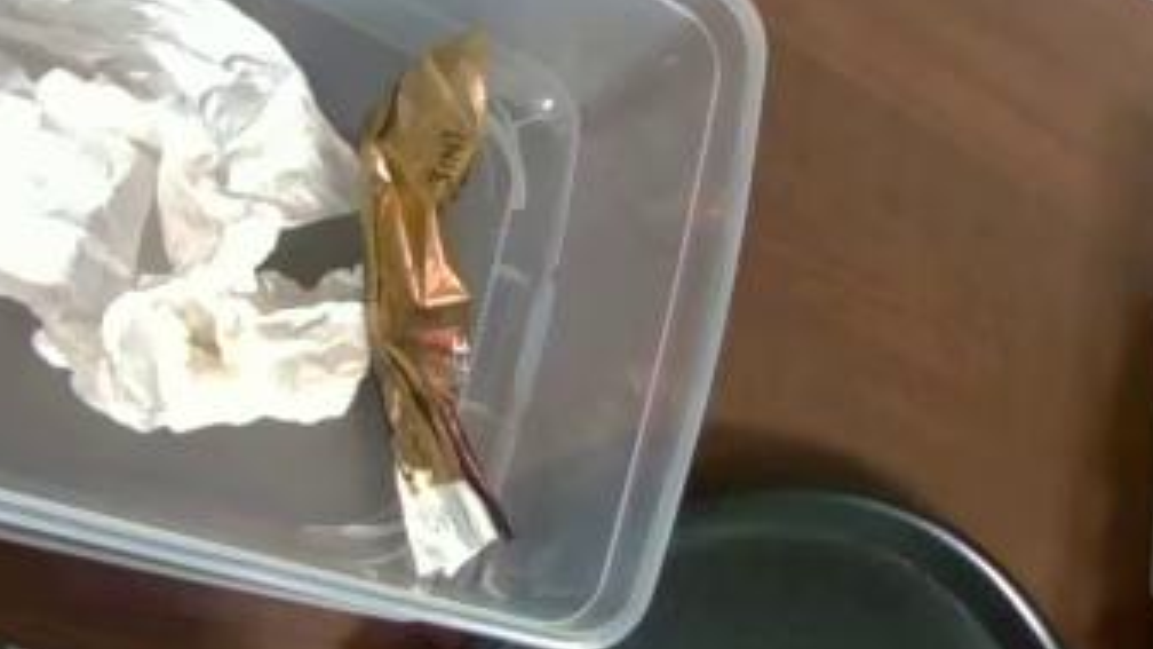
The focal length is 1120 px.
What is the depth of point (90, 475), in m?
0.30
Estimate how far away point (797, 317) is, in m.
0.45
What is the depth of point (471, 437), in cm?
35.9
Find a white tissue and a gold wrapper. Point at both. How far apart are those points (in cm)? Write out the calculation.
White tissue: at (25, 90), depth: about 26.4 cm
Gold wrapper: at (423, 135), depth: about 32.8 cm
Offset across the image: about 8.3 cm
Depth offset = 32.8 - 26.4 = 6.4 cm
Total distance = sqrt(offset across the image^2 + depth offset^2) = sqrt(8.3^2 + 6.4^2) = 10.5 cm
